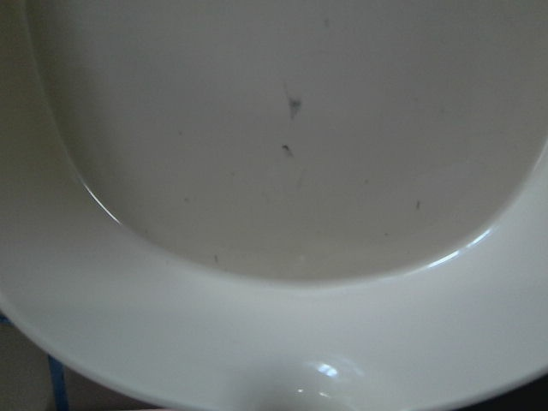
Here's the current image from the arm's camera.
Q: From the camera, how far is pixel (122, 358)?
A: 138 millimeters.
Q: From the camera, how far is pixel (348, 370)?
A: 150 millimeters.
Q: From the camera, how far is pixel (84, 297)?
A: 148 millimeters.
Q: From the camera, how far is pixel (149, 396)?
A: 130 millimeters.
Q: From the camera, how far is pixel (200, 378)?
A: 139 millimeters.
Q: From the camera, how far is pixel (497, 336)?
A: 152 millimeters.
